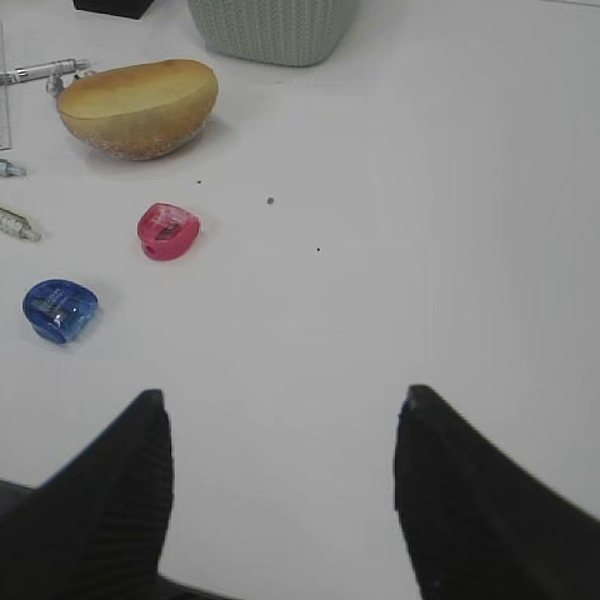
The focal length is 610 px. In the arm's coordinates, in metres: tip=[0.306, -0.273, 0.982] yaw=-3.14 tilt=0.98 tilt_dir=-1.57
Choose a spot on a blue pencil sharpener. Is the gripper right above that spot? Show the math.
Blue pencil sharpener: pixel (56, 305)
Going straight down, the gripper lands at: (274, 559)
Error right in the picture ≈ -0.133 m
Error up in the picture ≈ 0.145 m
Picture right, in the arm's axes = (cos(yaw), sin(yaw)) = (cos(-3.14), sin(-3.14)) = (-1.000, -0.002)
Picture up, in the arm's axes = (-sin(yaw), cos(yaw)) = (0.002, -1.000)
Move = error right × picture right + error up × picture up = -0.133 × (-1.000, -0.002) + 0.145 × (0.002, -1.000) = (0.133, -0.145) m
Goal = tip + move = (0.306, -0.273) + (0.133, -0.145) = (0.439, -0.418) m
Distance to move = √(0.133² + (-0.145)²) = 0.197 m
Lined up (within 0.02 m)? 0.197 ≥ 0.02, so no
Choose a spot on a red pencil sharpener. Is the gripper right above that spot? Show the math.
Red pencil sharpener: pixel (168, 228)
Going straight down, the gripper lands at: (274, 559)
Error right in the picture ≈ -0.071 m
Error up in the picture ≈ 0.207 m
Picture right, in the arm's axes = (cos(yaw), sin(yaw)) = (cos(-3.14), sin(-3.14)) = (-1.000, -0.002)
Picture up, in the arm's axes = (-sin(yaw), cos(yaw)) = (0.002, -1.000)
Move = error right × picture right + error up × picture up = -0.071 × (-1.000, -0.002) + 0.207 × (0.002, -1.000) = (0.071, -0.207) m
Goal = tip + move = (0.306, -0.273) + (0.071, -0.207) = (0.377, -0.480) m
Distance to move = √(0.071² + (-0.207)²) = 0.219 m
Lined up (within 0.02 m)? 0.219 ≥ 0.02, so no
